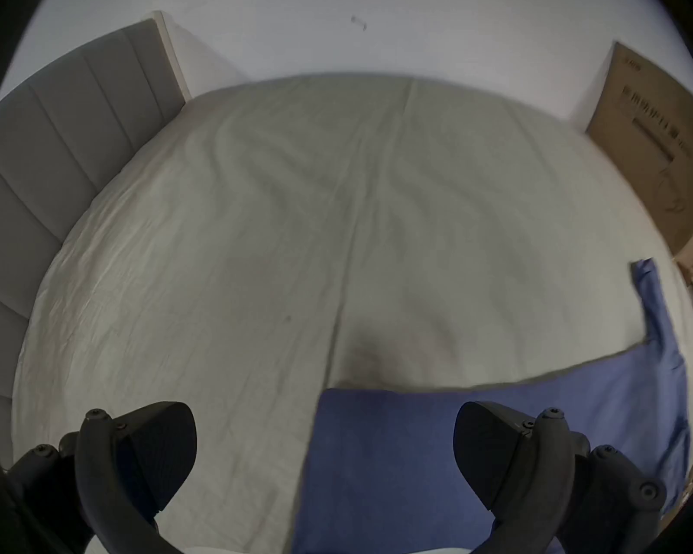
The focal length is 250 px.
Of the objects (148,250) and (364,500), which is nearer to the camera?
(364,500)

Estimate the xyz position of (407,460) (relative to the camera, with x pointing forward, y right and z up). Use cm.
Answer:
(13.5, 4.5, -12.5)

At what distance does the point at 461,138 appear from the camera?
0.34 meters

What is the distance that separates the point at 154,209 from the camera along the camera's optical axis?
26.9 cm

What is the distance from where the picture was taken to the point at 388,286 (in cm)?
20.4

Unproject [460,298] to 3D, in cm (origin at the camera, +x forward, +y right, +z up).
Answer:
(19.8, 9.9, -1.8)

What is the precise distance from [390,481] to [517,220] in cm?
29.9

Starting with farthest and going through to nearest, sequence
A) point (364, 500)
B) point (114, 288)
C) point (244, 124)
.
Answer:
point (244, 124), point (114, 288), point (364, 500)

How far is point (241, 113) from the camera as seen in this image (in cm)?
41.7

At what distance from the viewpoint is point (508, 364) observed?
0.547ft

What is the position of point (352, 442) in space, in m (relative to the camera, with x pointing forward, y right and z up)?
(0.142, 0.006, -0.113)

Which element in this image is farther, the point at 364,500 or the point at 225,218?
the point at 225,218

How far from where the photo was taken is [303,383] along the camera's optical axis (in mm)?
164

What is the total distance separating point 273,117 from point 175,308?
38.8cm

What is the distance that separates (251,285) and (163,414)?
15.6cm

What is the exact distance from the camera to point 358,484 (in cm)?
12.7

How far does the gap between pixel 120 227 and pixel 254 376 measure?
0.32 meters

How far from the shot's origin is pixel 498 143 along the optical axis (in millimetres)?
348

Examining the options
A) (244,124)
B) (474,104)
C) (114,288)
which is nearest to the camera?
(114,288)

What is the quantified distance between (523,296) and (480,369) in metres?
0.09

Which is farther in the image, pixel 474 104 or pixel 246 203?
pixel 474 104

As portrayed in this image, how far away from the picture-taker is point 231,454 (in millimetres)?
135

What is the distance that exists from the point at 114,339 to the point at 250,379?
173 mm
